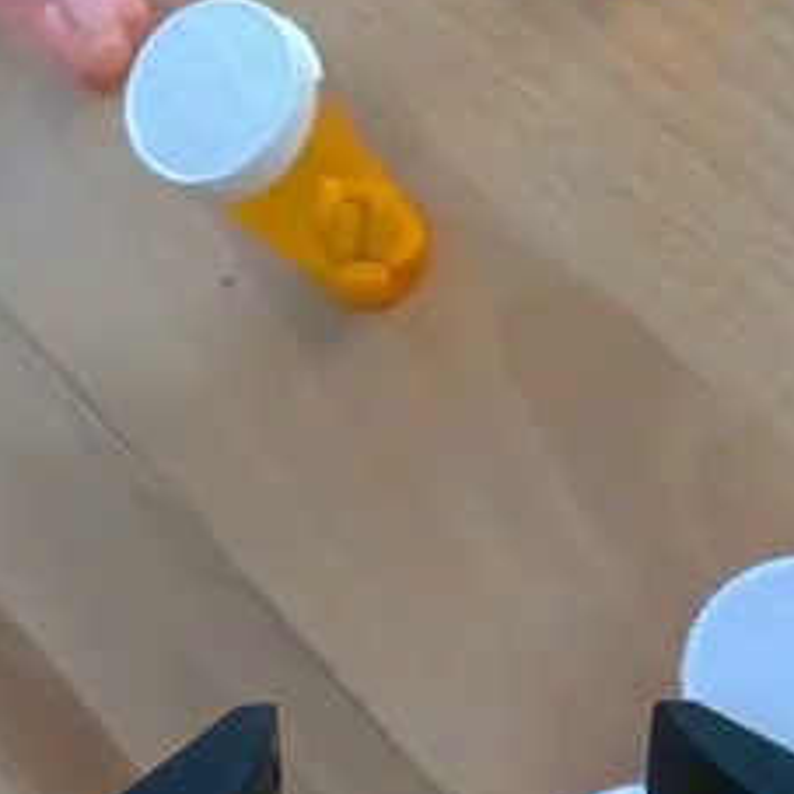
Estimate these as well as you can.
<question>I'm wondering whether the white cap seen at (x=225, y=82) is less wide than 0.6 inches.</question>
<answer>no</answer>
